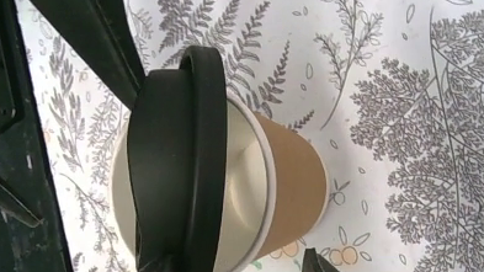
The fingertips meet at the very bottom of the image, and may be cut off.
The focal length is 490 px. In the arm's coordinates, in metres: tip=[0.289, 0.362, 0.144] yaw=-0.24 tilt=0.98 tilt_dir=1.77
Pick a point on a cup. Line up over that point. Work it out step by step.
Cup: pixel (276, 190)
Going straight down, the gripper lands at: (238, 264)
Gap right in the picture ~ -0.005 m, ignoring height (the point only appears right of the landing spot because of the viewpoint)
Gap up in the picture ~ 0.022 m
Picture right, in the arm's axes = (cos(yaw), sin(yaw)) = (cos(-0.24), sin(-0.24)) = (0.971, -0.238)
Picture up, in the arm's axes = (-sin(yaw), cos(yaw)) = (0.238, 0.971)
Move = gap right * picture right + gap up * picture up = -0.005 * (0.971, -0.238) + 0.022 * (0.238, 0.971) = (0.000, 0.023) m
Target = tip + move = (0.289, 0.362) + (0.000, 0.023) = (0.289, 0.385) m
Length of the move = sqrt(0.000**2 + 0.023**2) = 0.023 m
Lined up to begin with (within 0.02 m)? 0.023 >= 0.02, so no
